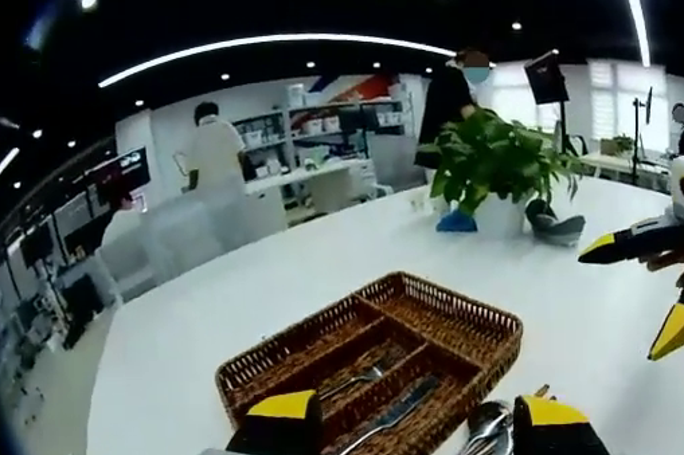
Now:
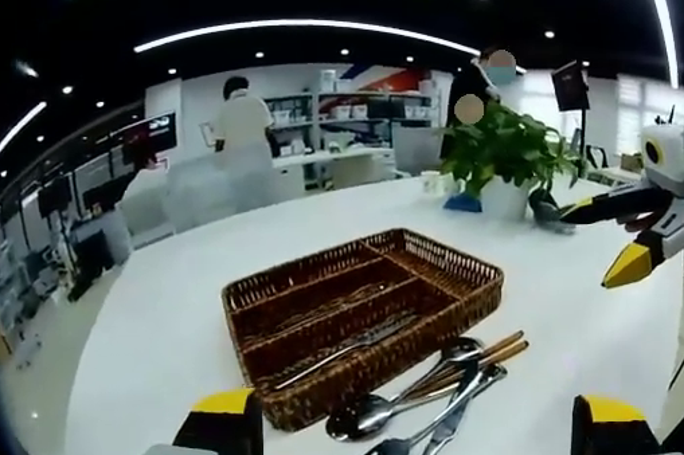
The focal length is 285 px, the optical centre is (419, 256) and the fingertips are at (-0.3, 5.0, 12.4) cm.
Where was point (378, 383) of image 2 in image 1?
out of view
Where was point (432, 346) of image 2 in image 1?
[457, 421]
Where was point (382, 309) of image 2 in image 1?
[396, 383]
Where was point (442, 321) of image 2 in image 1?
[466, 396]
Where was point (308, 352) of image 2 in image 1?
[325, 442]
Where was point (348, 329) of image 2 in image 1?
[363, 411]
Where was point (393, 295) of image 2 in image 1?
[405, 367]
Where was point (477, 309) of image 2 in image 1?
[499, 369]
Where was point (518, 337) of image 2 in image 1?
[543, 393]
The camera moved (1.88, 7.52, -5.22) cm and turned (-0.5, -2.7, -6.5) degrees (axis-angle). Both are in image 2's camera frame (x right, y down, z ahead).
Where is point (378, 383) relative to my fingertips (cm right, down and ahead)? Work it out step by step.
Match in image 1: out of view, so can't triangulate
Depth ≈ 27.8 cm
Right of the camera ≈ -4.3 cm
Down from the camera ≈ 13.4 cm
From the fingertips = (right, down, depth) - fingertips = (-4.3, 13.4, 27.8) - (-0.3, 5.0, 12.4) = (-4.0, 8.4, 15.4) cm
If I closed now, would that point be between the fingertips? no
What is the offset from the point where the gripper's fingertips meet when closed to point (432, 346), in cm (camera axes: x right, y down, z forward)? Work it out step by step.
Match in image 1: (457, 421)
Lens distortion: too large to triangulate
Depth ≈ 32.2 cm
Right of the camera ≈ 1.5 cm
Down from the camera ≈ 10.6 cm
From the fingertips = (right, down, depth) - fingertips = (1.5, 10.6, 32.2) - (-0.3, 5.0, 12.4) = (1.8, 5.6, 19.8) cm
If I closed now, would that point be between the fingertips? no
